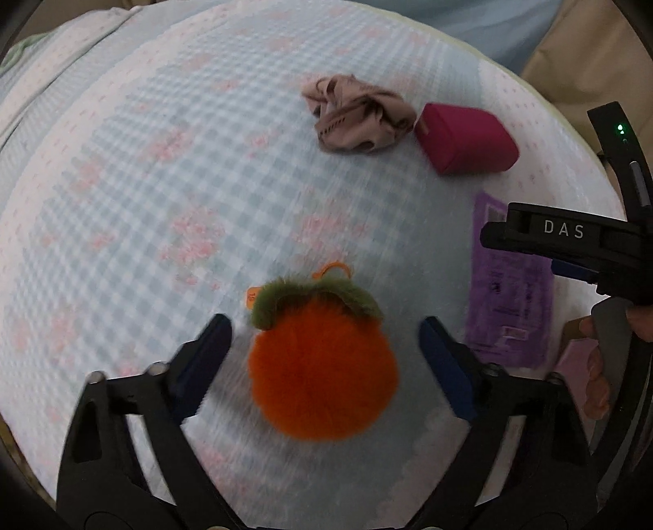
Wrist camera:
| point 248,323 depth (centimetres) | 14.4 |
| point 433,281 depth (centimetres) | 17.1 |
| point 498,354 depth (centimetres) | 15.7 |
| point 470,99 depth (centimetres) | 26.5 |
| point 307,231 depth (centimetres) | 17.2 |
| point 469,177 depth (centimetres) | 20.9 |
